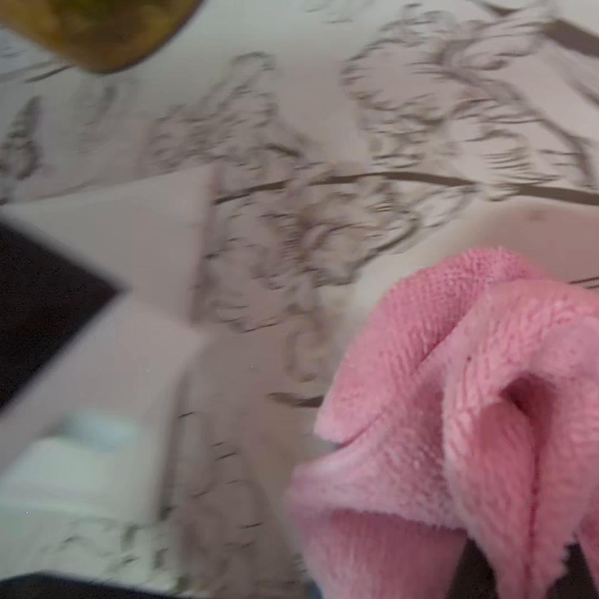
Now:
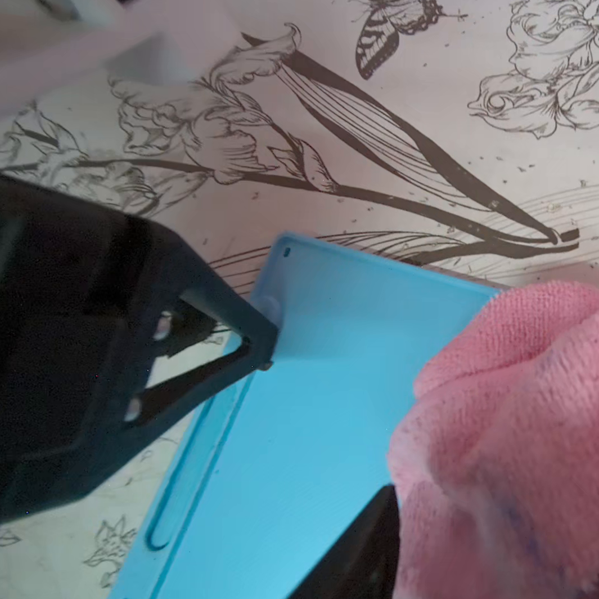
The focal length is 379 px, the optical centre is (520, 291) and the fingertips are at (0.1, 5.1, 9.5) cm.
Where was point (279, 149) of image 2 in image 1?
[557, 153]
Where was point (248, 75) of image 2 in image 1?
[499, 57]
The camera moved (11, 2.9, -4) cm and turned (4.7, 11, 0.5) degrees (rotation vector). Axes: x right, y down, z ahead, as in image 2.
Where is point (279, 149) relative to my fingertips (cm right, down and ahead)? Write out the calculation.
Same point in image 1: (557, 153)
Lens distortion: small
With the camera's turn undone = (557, 153) rotated by (-4.7, -11, -0.5) degrees = (483, 187)
Shift in x = 483 - 279 = 204 px
Pixels from centre = 483 - 520 = -37 px
Depth = (focal length · move right - pixels from centre · move ahead) / shift = (379 · 11 - (-37) · (-4)) / 204 = (4169 - 148) / 204 = 4021 / 204 = 19.7 cm
Right of the camera ≈ -12.5 cm
Down from the camera ≈ -6.9 cm
Offset = (right, down, depth) - fingertips = (-12.5, -6.9, 19.7) - (0.1, 5.1, 9.5) = (-12.6, -12.0, 10.2) cm
Is that point where the fingertips would close? no
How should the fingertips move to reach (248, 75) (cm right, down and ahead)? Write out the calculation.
Same point in image 1: (499, 57)
Lens distortion: small
With the camera's turn undone = (499, 57) rotated by (-4.7, -11, -0.5) degrees = (425, 92)
Shift in x = 425 - 248 = 177 px
Pixels from centre = 425 - 520 = -95 px
Depth = (focal length · move right - pixels from centre · move ahead) / shift = (379 · 11 - (-95) · (-4)) / 177 = (4169 - 380) / 177 = 3789 / 177 = 21.4 cm
Right of the camera ≈ -15.4 cm
Down from the camera ≈ -11.4 cm
Offset = (right, down, depth) - fingertips = (-15.4, -11.4, 21.4) - (0.1, 5.1, 9.5) = (-15.5, -16.5, 11.9) cm
Is that point where the fingertips would close? no
